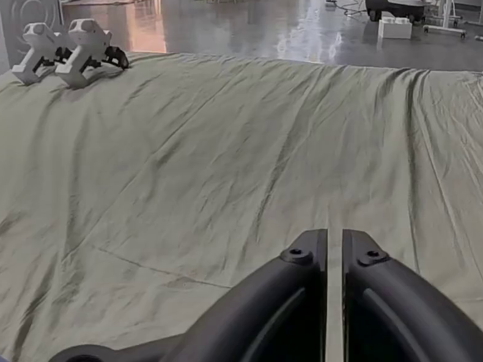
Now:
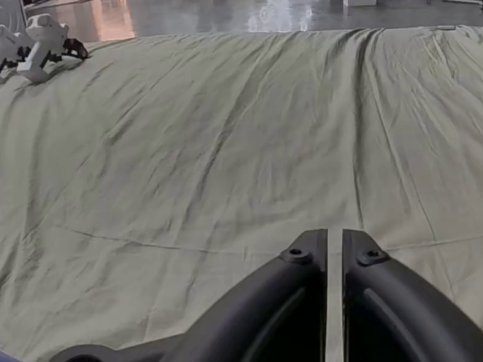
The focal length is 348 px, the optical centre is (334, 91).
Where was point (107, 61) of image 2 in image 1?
[150, 75]
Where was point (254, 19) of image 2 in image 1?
[284, 41]
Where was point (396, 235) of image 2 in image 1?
[452, 288]
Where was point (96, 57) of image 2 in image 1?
[137, 68]
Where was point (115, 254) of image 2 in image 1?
[166, 288]
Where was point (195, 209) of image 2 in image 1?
[252, 248]
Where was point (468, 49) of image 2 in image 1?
out of view
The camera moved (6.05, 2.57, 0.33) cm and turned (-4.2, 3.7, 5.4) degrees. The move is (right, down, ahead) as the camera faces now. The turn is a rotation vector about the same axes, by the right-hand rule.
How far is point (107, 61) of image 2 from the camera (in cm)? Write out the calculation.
In image 1: (150, 75)
Lens distortion: too large to triangulate
Depth by eye ≈ 83.5 cm
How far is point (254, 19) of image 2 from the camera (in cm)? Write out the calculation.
In image 1: (284, 41)
Lens distortion: small
With the camera's turn undone = (284, 41) rotated by (4.2, -3.7, -5.4) degrees = (254, 20)
Disparity in y = 20 − 19 = 1 px, too small to triangulate
Depth by eye ≈ 330.2 cm
